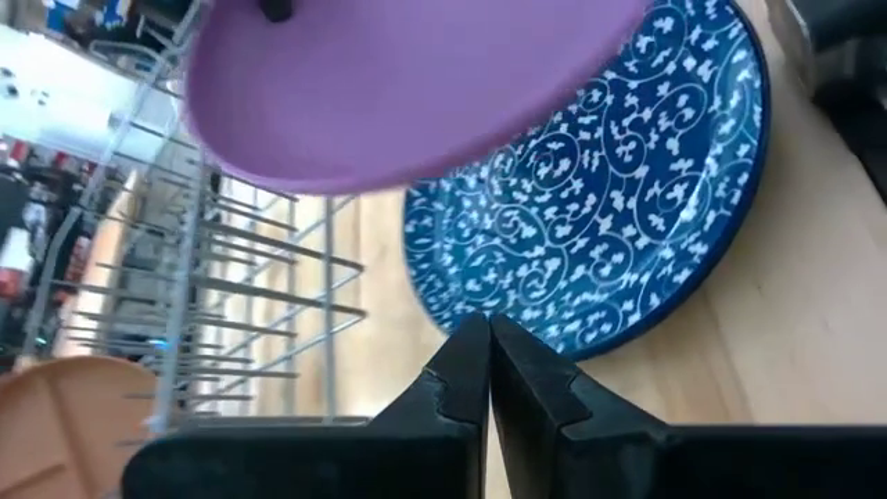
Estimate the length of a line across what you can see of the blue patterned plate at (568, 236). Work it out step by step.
Physical span ≈ 18.9 cm
Edge pixels: (439, 327), (766, 79)
Span in the image = sqrt((766 - 439)^2 + (327 - 79)^2) = 410 px
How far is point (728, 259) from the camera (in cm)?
19.4
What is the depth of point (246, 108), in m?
0.197
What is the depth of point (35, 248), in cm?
238.7
